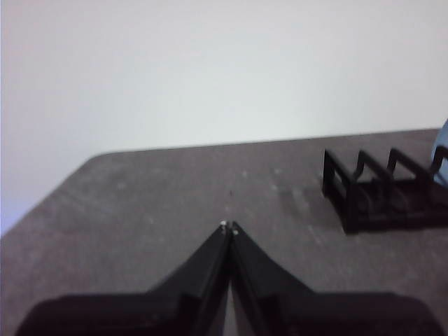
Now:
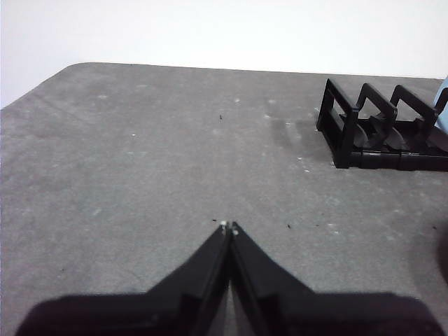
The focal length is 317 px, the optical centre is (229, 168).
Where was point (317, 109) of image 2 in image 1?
[321, 175]
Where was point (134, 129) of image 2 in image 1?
[152, 215]
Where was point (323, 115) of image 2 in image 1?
[326, 182]
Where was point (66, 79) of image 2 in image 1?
[88, 172]
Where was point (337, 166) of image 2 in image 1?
[346, 233]
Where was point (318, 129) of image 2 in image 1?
[324, 195]
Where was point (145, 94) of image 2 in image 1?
[160, 178]
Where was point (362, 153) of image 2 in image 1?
[369, 218]
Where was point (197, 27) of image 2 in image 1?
[202, 111]
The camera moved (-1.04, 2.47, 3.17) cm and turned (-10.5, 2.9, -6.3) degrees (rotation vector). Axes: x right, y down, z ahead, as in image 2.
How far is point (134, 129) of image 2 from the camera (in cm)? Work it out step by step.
Same point in image 1: (152, 215)
Lens distortion: small
Without the rotation = (152, 215) rotated by (10.5, -2.9, 6.3) degrees = (134, 147)
Disparity in y = 147 - 129 = 18 px
Pixels from centre = 147 - 168 = -21 px
Depth = (focal length * move down - pixels from centre * move ahead) / disparity = (317 * 2.47 - (-21) * 3.17) / 18 = (782.99 - (-66.57)) / 18 = 849.56 / 18 = 47.2 cm
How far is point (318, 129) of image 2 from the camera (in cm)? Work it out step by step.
Same point in image 1: (324, 195)
Lens distortion: small
Without the rotation = (324, 195) rotated by (10.5, -2.9, 6.3) degrees = (306, 146)
Disparity in y = 146 - 129 = 17 px
Pixels from centre = 146 - 168 = -22 px
Depth = (focal length * move down - pixels from centre * move ahead) / disparity = (317 * 2.47 - (-22) * 3.17) / 17 = (782.99 - (-69.74)) / 17 = 852.73 / 17 = 50.2 cm
